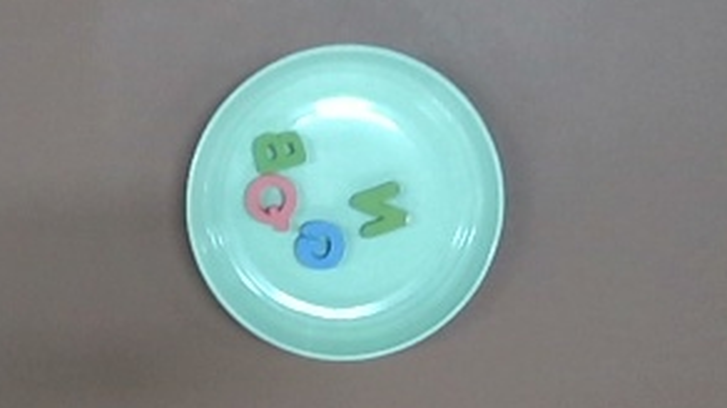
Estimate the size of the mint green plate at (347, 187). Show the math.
True size ≈ 19.7 cm
Edge pixels: (187, 202), (501, 202)
Apparent size = 501 - 187 = 314 px
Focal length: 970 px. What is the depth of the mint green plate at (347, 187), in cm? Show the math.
Depth = focal length * true size / apparent size = 970 * 19.7 / 314 = 60.9 cm
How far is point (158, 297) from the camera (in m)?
0.637
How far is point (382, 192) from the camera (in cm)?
61.7
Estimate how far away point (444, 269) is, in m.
0.623
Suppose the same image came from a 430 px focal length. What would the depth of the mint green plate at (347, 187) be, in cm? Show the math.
Depth = focal length * true size / apparent size = 430 * 19.7 / 314 = 27.0 cm
